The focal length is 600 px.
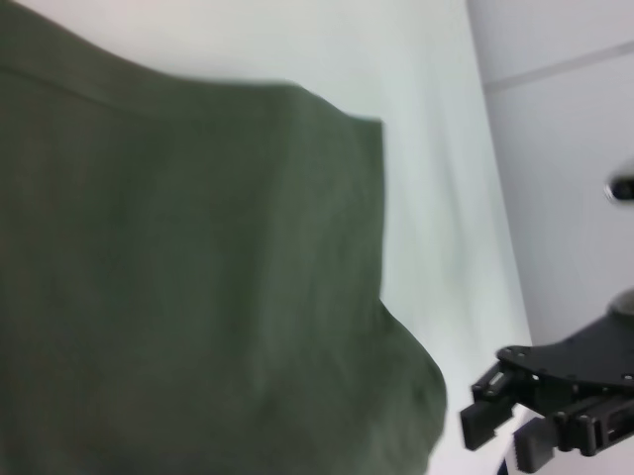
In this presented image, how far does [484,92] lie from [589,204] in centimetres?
18.8

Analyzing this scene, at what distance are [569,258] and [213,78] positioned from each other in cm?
60.4

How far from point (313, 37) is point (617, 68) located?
0.48m

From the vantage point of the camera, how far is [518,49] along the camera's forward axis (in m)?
0.74

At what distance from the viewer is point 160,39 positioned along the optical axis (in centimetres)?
25.3

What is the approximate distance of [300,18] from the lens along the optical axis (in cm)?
36.5

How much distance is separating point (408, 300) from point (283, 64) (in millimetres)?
192

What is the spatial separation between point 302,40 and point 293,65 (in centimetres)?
2.5

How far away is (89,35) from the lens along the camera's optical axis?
0.720 ft

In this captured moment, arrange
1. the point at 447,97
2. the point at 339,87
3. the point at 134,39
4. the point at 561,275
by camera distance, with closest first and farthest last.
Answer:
the point at 134,39 < the point at 339,87 < the point at 447,97 < the point at 561,275

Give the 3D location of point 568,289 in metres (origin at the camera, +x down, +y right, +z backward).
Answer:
(0.060, 0.321, -0.758)

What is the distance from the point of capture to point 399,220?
1.469ft

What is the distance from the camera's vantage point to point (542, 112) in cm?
74.0

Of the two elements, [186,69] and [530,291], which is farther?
[530,291]

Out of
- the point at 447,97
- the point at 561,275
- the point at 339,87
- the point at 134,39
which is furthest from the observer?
the point at 561,275

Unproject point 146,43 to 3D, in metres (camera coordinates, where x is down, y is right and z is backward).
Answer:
(-0.080, -0.066, -0.245)

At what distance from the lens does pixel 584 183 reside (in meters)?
0.73

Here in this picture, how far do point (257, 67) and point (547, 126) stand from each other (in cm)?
53.3

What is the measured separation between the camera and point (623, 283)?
726 millimetres

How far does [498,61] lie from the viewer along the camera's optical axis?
75.6 cm

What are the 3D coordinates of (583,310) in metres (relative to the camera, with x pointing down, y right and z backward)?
(0.086, 0.338, -0.752)

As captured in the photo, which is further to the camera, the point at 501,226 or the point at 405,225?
the point at 501,226

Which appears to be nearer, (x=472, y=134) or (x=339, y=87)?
(x=339, y=87)
